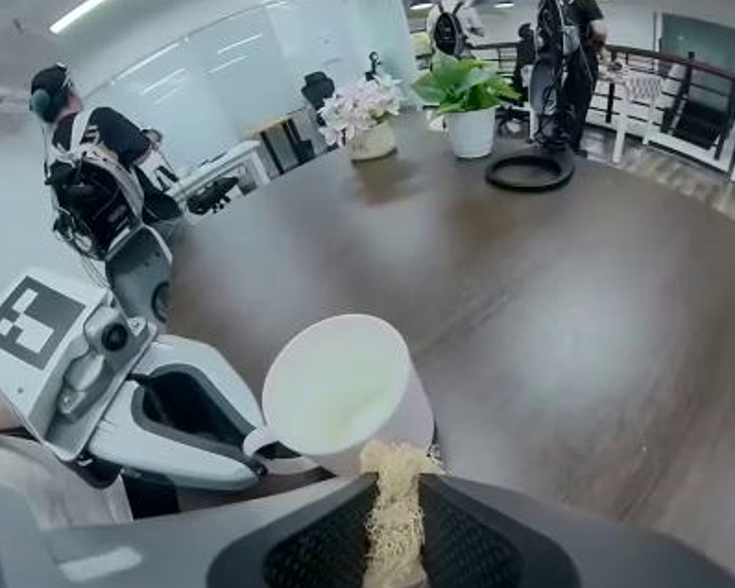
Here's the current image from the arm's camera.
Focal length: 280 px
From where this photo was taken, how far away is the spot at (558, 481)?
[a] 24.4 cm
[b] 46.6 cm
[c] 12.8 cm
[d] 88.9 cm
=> [c]
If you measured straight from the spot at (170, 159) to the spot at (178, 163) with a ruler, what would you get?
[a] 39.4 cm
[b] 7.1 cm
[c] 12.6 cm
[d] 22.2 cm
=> [c]
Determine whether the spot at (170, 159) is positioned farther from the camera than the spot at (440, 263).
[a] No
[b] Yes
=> [b]
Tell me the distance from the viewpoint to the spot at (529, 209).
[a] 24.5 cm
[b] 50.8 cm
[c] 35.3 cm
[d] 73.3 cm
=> [c]
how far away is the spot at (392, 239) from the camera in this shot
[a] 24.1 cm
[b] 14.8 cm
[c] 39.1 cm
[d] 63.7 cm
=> [c]
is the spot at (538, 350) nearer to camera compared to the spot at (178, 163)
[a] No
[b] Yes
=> [b]
